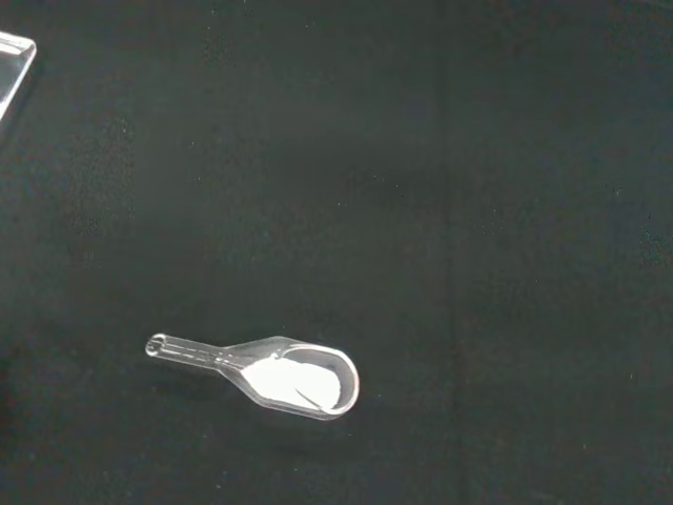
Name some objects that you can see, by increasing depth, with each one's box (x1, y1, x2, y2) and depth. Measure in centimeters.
- white powder: [242, 357, 341, 410]; 32.0 cm
- clear glass scoop: [145, 334, 360, 421]; 32.1 cm
- clear plastic tray: [0, 32, 37, 123]; 39.7 cm

